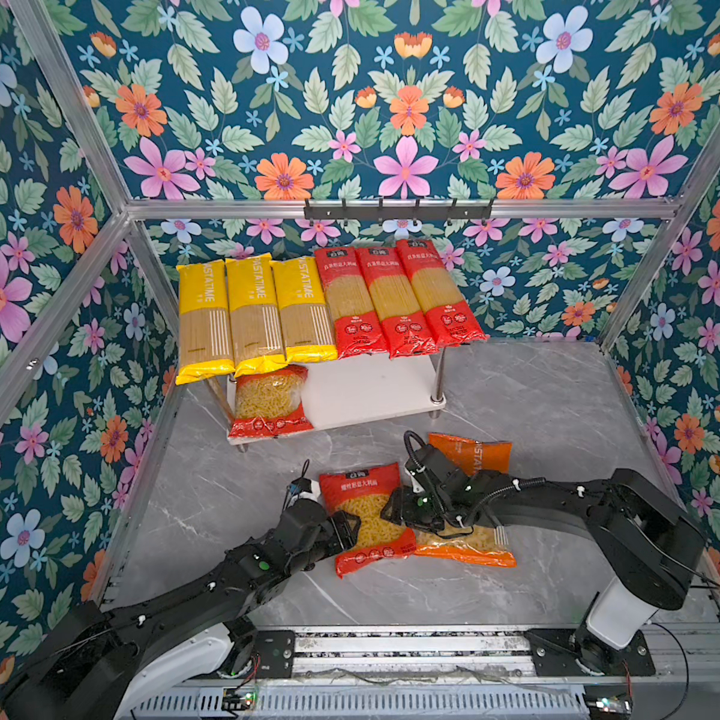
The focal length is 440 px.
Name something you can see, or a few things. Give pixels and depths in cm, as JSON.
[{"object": "black hook rail", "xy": [343, 213], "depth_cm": 93.6}, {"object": "white two-tier shelf", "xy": [340, 393], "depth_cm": 102.4}]
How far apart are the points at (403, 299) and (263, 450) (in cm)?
50.1
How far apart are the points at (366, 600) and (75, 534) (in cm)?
56.8
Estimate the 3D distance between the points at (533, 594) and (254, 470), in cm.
62.2
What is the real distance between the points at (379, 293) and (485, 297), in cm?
47.8
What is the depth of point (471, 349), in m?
1.21
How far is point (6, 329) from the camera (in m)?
0.68
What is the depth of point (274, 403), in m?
0.98
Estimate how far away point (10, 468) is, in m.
0.70
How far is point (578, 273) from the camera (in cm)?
110.3
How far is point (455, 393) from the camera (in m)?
1.12
